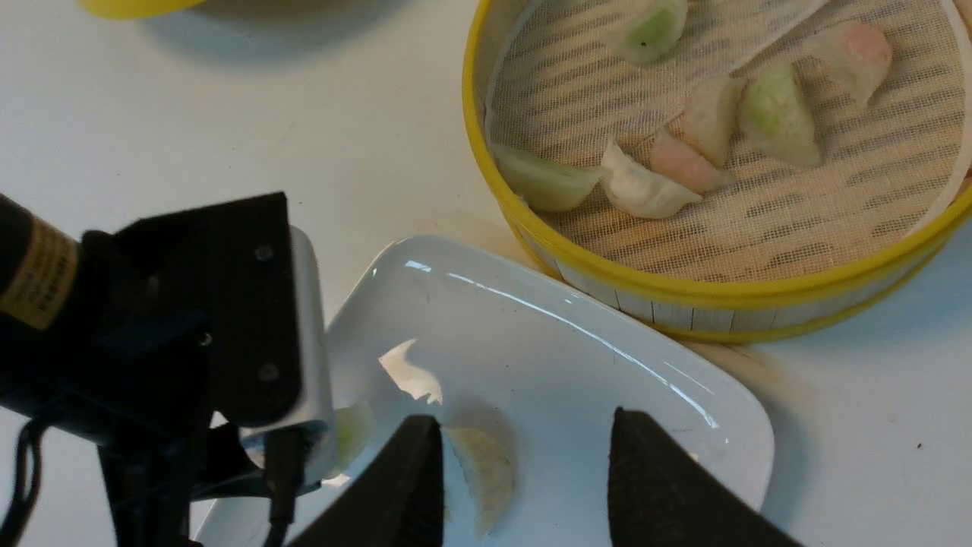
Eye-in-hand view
**The pale green dumpling at (777, 128) — how long is it (cm)?**
The real-world length of the pale green dumpling at (777, 128) comes to approximately 5.1cm.

**If you measured straight from the plate at (471, 343) to the pale green dumpling at (777, 128) with a ruler, what would you get (cm)?**
The direct distance between the plate at (471, 343) and the pale green dumpling at (777, 128) works out to 19.5cm.

**What's the distance from my viewpoint to the pale green dumpling at (777, 128) (cm)?**
From the look of it, the pale green dumpling at (777, 128) is 34.9cm from the camera.

